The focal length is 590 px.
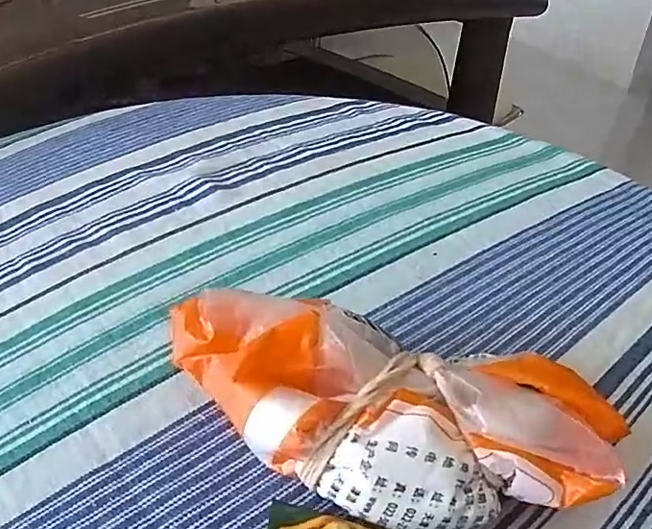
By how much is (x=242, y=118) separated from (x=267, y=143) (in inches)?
1.36

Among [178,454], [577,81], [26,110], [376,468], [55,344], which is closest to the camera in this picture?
[376,468]

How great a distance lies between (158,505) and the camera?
130 millimetres

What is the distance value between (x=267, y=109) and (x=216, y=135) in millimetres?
42

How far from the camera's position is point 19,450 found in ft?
0.45

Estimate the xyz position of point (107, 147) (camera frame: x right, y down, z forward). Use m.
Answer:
(-0.105, -0.063, 0.275)

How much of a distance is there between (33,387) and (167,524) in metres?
0.06

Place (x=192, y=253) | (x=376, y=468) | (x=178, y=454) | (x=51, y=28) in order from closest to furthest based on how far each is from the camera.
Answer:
1. (x=376, y=468)
2. (x=178, y=454)
3. (x=192, y=253)
4. (x=51, y=28)

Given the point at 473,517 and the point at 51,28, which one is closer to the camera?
the point at 473,517

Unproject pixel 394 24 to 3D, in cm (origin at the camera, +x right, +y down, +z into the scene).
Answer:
(5.7, -22.0, 49.9)

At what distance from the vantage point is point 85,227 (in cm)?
22.0

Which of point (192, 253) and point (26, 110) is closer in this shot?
point (192, 253)

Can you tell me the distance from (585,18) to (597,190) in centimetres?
220.9

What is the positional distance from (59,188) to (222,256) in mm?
94

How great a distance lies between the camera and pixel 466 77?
2.306ft

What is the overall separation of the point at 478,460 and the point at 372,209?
0.14 m

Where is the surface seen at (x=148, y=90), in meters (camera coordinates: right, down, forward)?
(-0.111, -0.117, 0.358)

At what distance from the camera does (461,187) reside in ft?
0.86

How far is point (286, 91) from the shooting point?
0.87 metres

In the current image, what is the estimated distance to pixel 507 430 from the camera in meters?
0.12

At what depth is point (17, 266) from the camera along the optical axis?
0.20m

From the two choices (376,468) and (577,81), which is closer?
(376,468)

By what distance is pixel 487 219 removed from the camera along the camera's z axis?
24.4 centimetres
